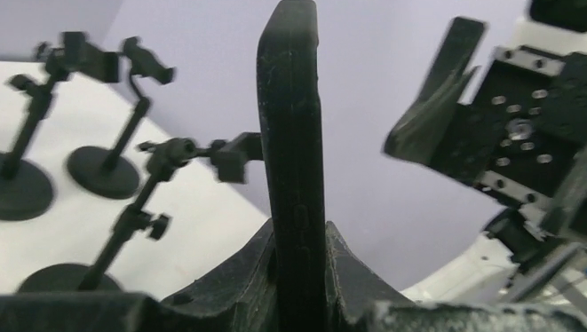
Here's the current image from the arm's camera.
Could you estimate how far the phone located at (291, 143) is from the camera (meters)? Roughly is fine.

0.08 m.

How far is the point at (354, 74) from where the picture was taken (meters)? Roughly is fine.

0.78 m.

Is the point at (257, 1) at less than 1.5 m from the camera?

Yes.

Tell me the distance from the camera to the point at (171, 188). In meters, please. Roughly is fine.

0.71 m.

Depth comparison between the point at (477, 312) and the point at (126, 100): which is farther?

The point at (126, 100).

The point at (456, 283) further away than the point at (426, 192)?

No.

